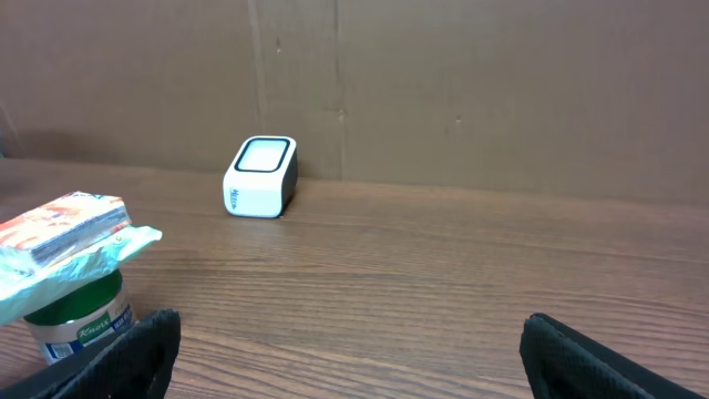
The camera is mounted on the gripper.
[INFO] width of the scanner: 0.11 m
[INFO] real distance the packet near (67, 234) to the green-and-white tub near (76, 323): 0.07 m
